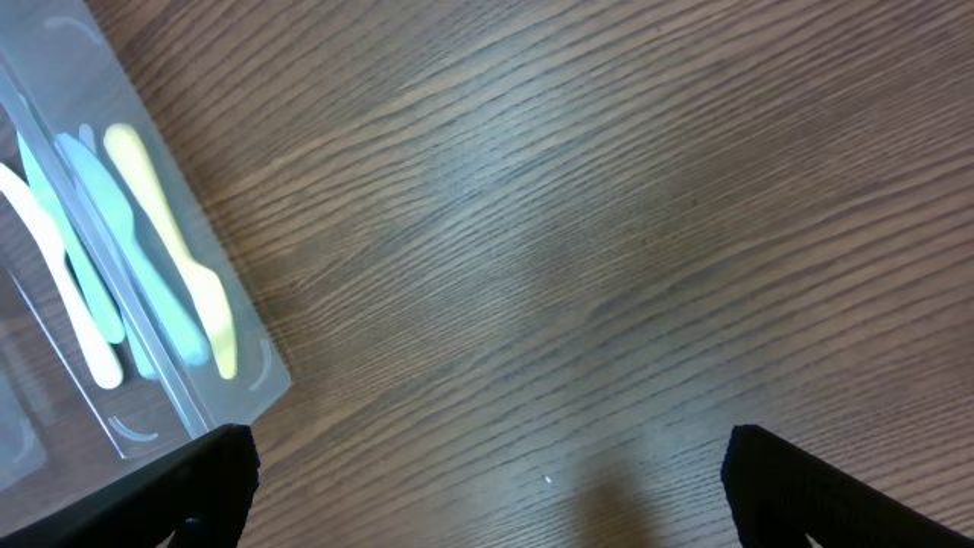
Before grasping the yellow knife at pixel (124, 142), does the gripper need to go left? Yes.
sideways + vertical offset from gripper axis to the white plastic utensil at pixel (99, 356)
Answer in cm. 27.0 left, then 12.6 down
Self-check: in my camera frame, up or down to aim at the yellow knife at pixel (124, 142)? up
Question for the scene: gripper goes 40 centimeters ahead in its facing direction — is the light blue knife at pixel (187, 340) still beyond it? No.
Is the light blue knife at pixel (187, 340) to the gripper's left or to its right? left
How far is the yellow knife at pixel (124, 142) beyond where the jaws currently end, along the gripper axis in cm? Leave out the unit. 24.0
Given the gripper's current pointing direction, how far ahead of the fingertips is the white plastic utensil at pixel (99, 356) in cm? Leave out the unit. 21.4
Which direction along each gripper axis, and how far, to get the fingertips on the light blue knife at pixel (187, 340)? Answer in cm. 19.8 left, then 10.6 down, then 20.5 forward
